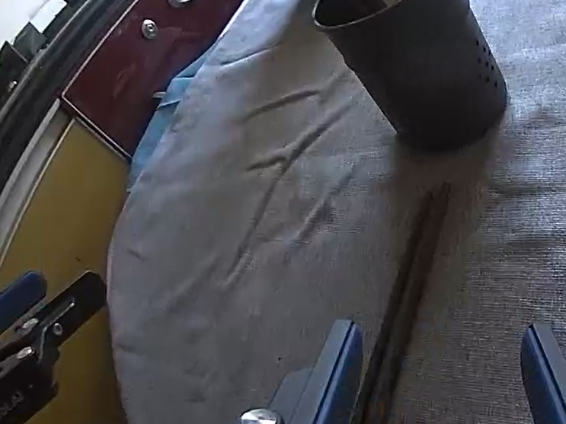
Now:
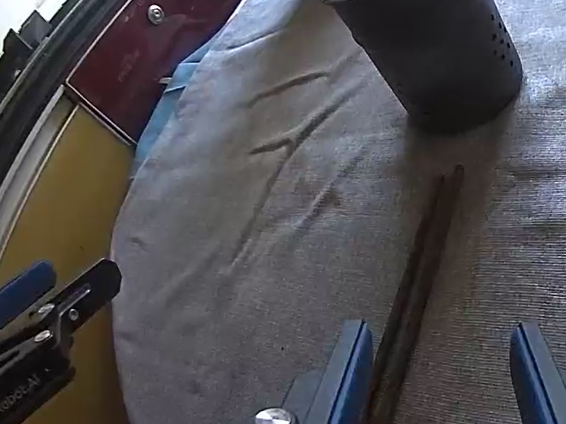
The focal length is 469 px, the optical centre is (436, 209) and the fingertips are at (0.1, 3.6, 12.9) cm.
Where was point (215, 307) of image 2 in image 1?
[214, 317]
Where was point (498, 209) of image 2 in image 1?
[484, 226]
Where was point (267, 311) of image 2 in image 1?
[265, 321]
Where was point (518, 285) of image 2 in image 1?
[502, 297]
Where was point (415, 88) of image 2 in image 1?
[403, 109]
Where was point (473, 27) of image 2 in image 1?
[459, 51]
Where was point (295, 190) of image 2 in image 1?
[289, 206]
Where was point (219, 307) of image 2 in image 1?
[219, 317]
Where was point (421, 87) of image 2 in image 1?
[409, 108]
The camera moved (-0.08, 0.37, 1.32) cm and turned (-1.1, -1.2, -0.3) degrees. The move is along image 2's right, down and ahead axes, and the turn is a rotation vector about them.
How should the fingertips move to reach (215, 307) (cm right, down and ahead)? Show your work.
Same point in image 1: (214, 317)
Lens distortion: too large to triangulate
Depth ~ 27.7 cm
Right of the camera ~ -14.4 cm
Down from the camera ~ 6.4 cm
Offset = (right, down, depth) - fingertips = (-14.4, 6.4, 27.7) - (0.1, 3.6, 12.9) = (-14.5, 2.8, 14.8) cm
Between the fingers? no
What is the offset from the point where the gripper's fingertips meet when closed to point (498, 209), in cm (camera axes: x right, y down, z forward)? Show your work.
Same point in image 1: (484, 226)
Lens distortion: small
Corrected for the turn = (484, 226) rotated by (1.1, 1.2, 0.3) degrees = (494, 217)
Shift in y = 217 - 209 = 8 px, too small to triangulate
Depth ~ 22.6 cm
Right of the camera = (x - centre x) * depth / focal length = (498 - 436) * 22.6 / 469 = 3.0 cm
Down from the camera = (y - centre y) * depth / focal length = (209 - 209) * 22.6 / 469 = 0.0 cm
Offset = (right, down, depth) - fingertips = (3.0, 0.0, 22.6) - (0.1, 3.6, 12.9) = (2.9, -3.6, 9.7) cm
Between the fingers? no
